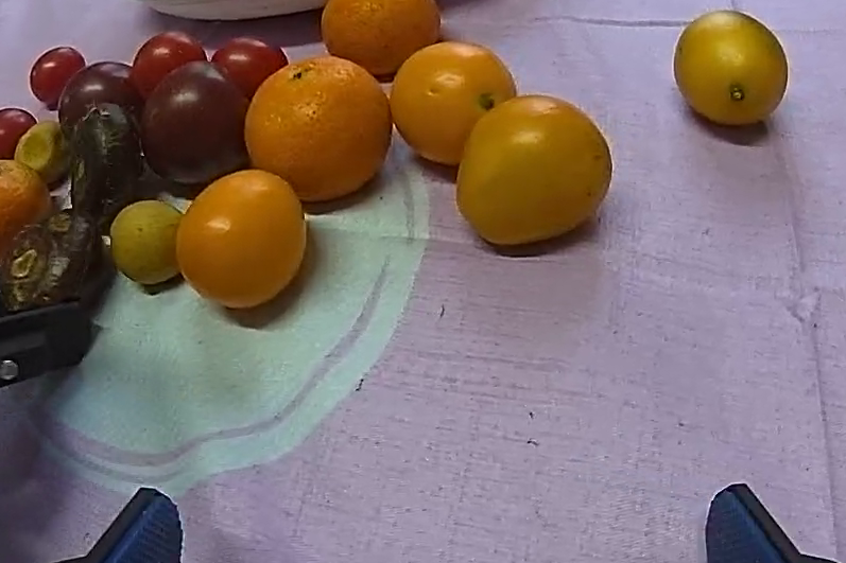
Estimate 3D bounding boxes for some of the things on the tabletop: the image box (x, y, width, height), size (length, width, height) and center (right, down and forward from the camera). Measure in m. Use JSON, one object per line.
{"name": "orange fruit", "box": [456, 95, 155, 151], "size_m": [0.038, 0.025, 0.033], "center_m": [0.028, -0.024, 0.164]}
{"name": "orange fruit", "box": [176, 170, 131, 139], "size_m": [0.034, 0.026, 0.029], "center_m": [-0.045, -0.006, 0.168]}

